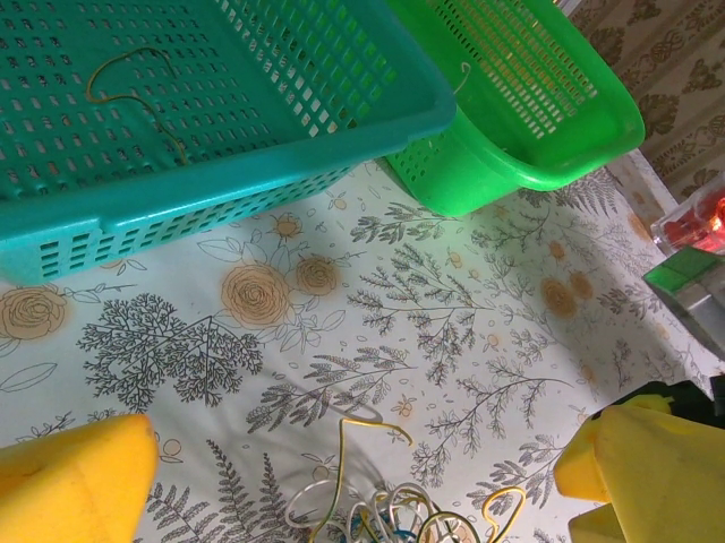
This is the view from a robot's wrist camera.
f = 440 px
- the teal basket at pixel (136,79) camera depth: 28.5 centimeters
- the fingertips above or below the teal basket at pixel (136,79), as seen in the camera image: below
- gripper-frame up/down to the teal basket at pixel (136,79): up 6.1 centimeters
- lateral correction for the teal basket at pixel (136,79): left
